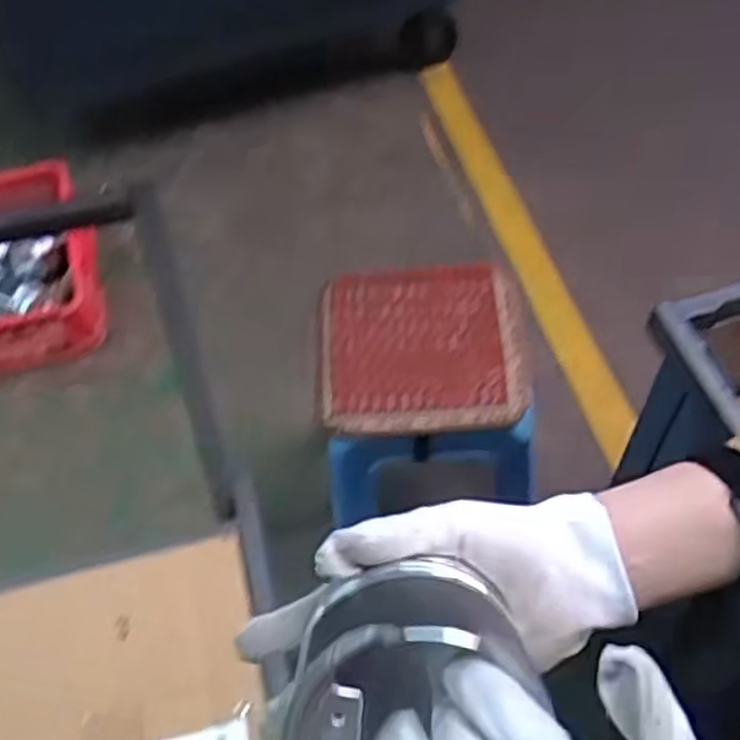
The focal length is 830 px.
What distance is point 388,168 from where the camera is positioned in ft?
6.707

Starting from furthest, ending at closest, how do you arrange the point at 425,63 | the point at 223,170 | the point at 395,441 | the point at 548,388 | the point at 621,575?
the point at 425,63 > the point at 223,170 > the point at 548,388 > the point at 395,441 > the point at 621,575

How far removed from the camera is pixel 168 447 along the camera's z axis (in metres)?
1.655

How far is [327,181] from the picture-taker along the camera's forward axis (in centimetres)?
200.4

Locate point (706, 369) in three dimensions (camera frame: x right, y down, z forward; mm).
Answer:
(355, 1, 858)

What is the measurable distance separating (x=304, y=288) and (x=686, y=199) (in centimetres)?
84.4

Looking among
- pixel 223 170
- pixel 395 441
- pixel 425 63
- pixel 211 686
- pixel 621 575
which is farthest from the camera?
pixel 425 63

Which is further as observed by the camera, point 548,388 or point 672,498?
point 548,388

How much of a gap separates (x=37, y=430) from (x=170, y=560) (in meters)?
0.913

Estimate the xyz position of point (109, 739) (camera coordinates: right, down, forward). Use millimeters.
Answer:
(-234, 334, 731)

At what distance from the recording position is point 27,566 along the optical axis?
1473mm

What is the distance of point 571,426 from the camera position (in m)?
1.552

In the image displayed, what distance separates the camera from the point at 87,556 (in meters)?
1.514

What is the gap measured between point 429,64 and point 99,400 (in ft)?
4.137

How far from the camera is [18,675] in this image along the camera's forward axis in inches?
29.79

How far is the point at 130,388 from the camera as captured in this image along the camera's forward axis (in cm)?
170.9

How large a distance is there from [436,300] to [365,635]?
966 millimetres

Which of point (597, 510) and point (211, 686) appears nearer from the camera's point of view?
point (597, 510)

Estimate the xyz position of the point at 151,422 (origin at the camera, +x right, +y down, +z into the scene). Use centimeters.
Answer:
(-43.9, 10.9, 168.2)

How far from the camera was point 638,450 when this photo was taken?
1.065m

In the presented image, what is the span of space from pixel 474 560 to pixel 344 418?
29.85 inches

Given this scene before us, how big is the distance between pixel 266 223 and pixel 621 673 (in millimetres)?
1746

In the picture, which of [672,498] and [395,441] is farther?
[395,441]
